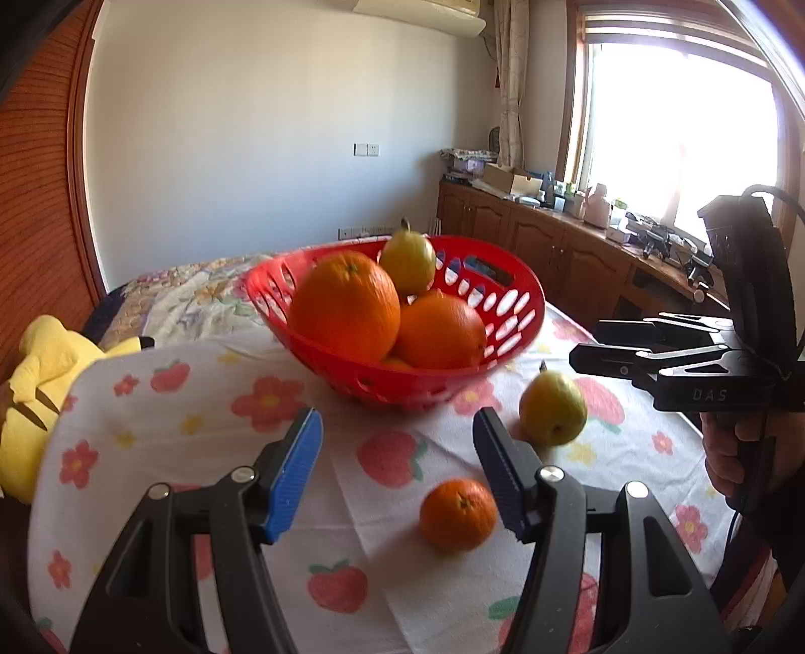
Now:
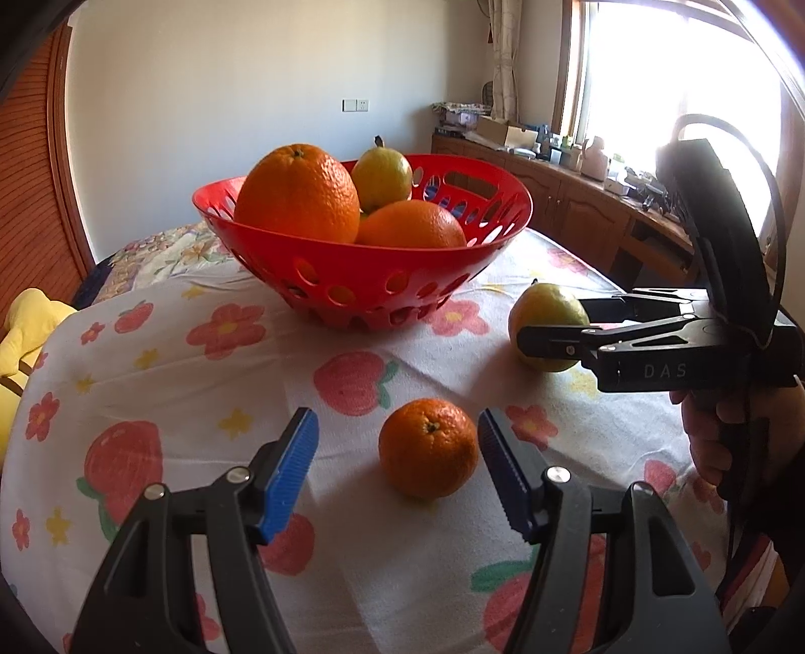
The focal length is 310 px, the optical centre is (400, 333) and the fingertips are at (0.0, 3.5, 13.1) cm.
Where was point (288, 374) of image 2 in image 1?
[334, 450]
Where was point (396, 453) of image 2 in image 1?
[434, 522]
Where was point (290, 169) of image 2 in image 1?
[347, 286]
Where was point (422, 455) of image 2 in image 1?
[458, 524]
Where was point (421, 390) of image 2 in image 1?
[448, 466]
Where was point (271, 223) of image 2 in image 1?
[329, 334]
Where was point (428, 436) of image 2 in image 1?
[461, 510]
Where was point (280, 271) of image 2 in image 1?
[337, 376]
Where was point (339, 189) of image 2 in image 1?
[389, 305]
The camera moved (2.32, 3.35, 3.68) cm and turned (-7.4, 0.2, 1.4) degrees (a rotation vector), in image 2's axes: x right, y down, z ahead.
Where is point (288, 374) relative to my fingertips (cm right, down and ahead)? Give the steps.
Match in image 1: (334, 450)
Lens distortion: small
Without the rotation = (334, 450) rotated by (7.4, -0.2, -1.4) degrees = (338, 408)
Shift in x = 338 − 288 = 50 px
Pixels from centre = 338 − 400 = -62 px
Depth = (focal length × move right − pixels from centre × move ahead) / shift = (310 × 2.32 − (-62) × 3.68) / 50 = (719.2 − (-228.16)) / 50 = 947.36 / 50 = 18.9 cm
Right of the camera ≈ -7.2 cm
Down from the camera ≈ 2.6 cm
Offset = (right, down, depth) − fingertips = (-7.2, 2.6, 18.9) − (0.0, 3.5, 13.1) = (-7.2, -0.9, 5.8) cm
Is that point where the fingertips would close? no
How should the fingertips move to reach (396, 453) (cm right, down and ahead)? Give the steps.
Match in image 1: (434, 522)
Lens distortion: too large to triangulate
Estimated depth ≈ 12.0 cm
Right of the camera ≈ -0.2 cm
Down from the camera ≈ 4.9 cm
Offset = (right, down, depth) − fingertips = (-0.2, 4.9, 12.0) − (0.0, 3.5, 13.1) = (-0.2, 1.4, -1.1) cm
Is that point where the fingertips would close? maybe
